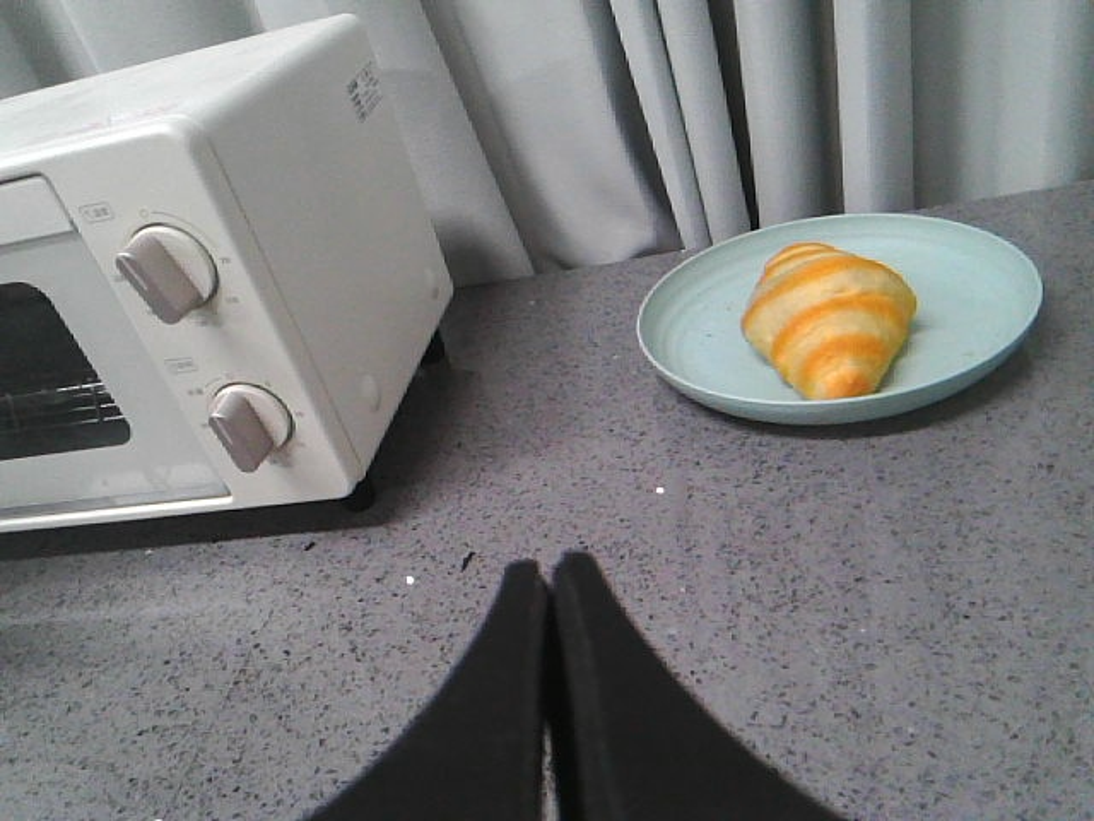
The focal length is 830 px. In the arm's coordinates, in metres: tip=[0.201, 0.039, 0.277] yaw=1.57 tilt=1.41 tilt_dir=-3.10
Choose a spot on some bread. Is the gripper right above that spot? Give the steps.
Bread: pixel (829, 312)
Spot straight below the gripper: below the image
Gap right in the image ≈ 0.111 m
Gap up in the image ≈ 0.281 m
Image right, in the arm's axes = (cos(yaw), sin(yaw)) = (cos(1.57), sin(1.57)) = (0.001, 1.000)
Image up, in the arm's axes = (-sin(yaw), cos(yaw)) = (-1.000, 0.001)
Move = gap right · image right + gap up · image up = 0.111 · (0.001, 1.000) + 0.281 · (-1.000, 0.001) = (-0.281, 0.111) m
Target = tip + move = (0.201, 0.039) + (-0.281, 0.111) = (-0.080, 0.150) m
Distance to move = √((-0.281)² + 0.111²) = 0.302 m
Lined up (within 0.02 m)? 0.302 ≥ 0.02, so no
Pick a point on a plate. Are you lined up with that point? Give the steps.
Plate: pixel (978, 289)
Spot straight below the gripper: below the image
Gap right in the image ≈ 0.197 m
Gap up in the image ≈ 0.320 m
Image right, in the arm's axes = (cos(yaw), sin(yaw)) = (cos(1.57), sin(1.57)) = (0.001, 1.000)
Image up, in the arm's axes = (-sin(yaw), cos(yaw)) = (-1.000, 0.001)
Move = gap right · image right + gap up · image up = 0.197 · (0.001, 1.000) + 0.320 · (-1.000, 0.001) = (-0.320, 0.197) m
Target = tip + move = (0.201, 0.039) + (-0.320, 0.197) = (-0.119, 0.236) m
Distance to move = √((-0.320)² + 0.197²) = 0.376 m
Lined up (within 0.02 m)? 0.376 ≥ 0.02, so no
